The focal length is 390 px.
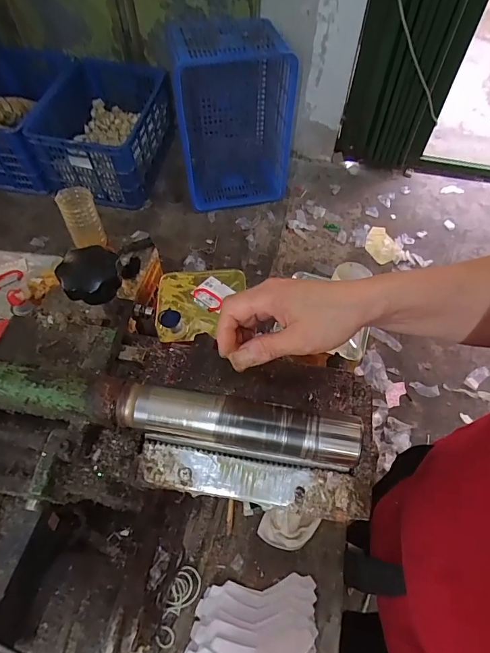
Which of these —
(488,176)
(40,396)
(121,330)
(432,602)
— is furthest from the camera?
(488,176)

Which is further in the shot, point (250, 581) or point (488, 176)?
point (488, 176)

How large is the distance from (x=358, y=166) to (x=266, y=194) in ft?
1.875

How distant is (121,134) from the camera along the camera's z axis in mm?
1889

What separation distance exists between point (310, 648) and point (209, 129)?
1824 millimetres

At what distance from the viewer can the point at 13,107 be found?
5.260 feet

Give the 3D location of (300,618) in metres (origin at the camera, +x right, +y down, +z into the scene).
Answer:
(0.058, 0.305, 0.401)

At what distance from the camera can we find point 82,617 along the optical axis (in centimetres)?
30.0

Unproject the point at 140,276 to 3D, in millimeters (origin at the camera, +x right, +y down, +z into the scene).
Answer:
(-291, -141, 1104)

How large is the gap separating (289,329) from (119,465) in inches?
6.59

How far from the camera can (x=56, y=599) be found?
1.002ft

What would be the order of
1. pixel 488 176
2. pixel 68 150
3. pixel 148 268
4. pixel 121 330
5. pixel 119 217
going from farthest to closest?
pixel 488 176 > pixel 119 217 > pixel 68 150 > pixel 148 268 > pixel 121 330

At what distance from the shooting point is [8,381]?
29.1 cm

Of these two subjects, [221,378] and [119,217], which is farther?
[119,217]

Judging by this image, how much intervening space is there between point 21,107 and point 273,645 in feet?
6.427

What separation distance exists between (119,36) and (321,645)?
6.687 feet

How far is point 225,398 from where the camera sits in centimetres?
29.4

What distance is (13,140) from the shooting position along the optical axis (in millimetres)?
1540

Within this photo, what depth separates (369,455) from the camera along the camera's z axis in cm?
30.6

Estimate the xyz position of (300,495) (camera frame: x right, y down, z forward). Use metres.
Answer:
(0.043, 0.131, 0.297)

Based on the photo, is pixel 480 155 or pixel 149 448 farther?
pixel 480 155

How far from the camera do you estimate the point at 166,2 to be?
5.000ft

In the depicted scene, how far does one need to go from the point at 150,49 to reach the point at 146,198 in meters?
0.610
